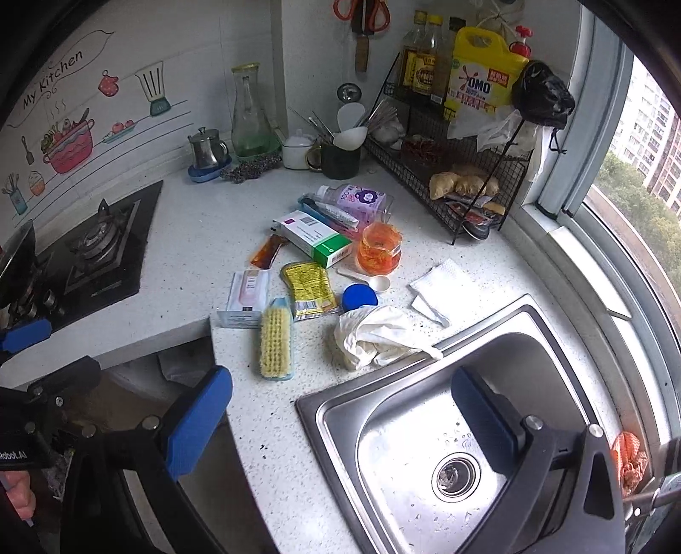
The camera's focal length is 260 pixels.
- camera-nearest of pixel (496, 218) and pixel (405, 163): pixel (496, 218)
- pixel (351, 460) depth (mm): 225
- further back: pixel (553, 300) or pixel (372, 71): pixel (372, 71)
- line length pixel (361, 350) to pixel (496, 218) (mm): 363
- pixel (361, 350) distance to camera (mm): 279
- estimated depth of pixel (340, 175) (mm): 518
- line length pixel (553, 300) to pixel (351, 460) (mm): 424
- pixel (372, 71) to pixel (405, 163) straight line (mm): 250
